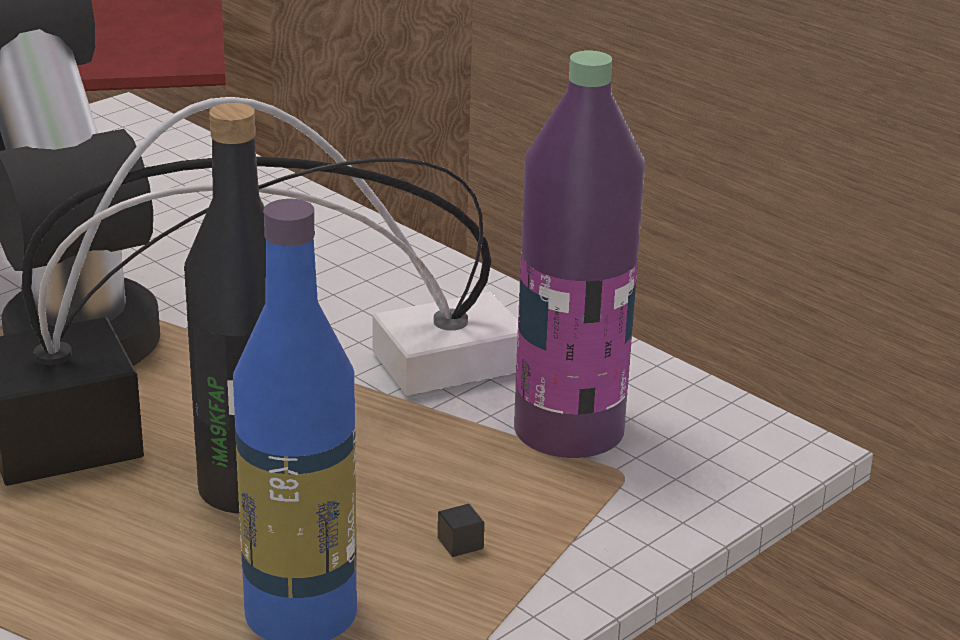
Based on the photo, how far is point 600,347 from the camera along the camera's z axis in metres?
1.332

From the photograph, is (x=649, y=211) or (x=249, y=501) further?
(x=649, y=211)

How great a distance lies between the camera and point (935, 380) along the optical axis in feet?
10.285

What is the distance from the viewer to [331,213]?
1.746m

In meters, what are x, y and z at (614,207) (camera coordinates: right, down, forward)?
(0.097, -0.081, 1.277)

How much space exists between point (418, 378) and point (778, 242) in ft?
7.401

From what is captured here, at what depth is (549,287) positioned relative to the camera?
4.302ft

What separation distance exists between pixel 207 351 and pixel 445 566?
0.225 metres

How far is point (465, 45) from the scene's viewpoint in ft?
8.529

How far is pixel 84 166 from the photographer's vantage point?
140.8 centimetres

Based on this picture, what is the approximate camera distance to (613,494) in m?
1.336

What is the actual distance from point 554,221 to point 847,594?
1.476m

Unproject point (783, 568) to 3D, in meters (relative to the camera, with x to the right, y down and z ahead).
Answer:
(0.452, 0.370, 2.648)

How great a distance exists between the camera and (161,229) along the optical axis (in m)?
1.706

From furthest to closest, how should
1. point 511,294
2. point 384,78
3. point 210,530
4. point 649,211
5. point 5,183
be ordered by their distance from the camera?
1. point 649,211
2. point 384,78
3. point 511,294
4. point 5,183
5. point 210,530

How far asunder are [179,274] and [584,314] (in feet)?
1.549

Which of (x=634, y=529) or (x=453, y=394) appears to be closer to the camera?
(x=634, y=529)
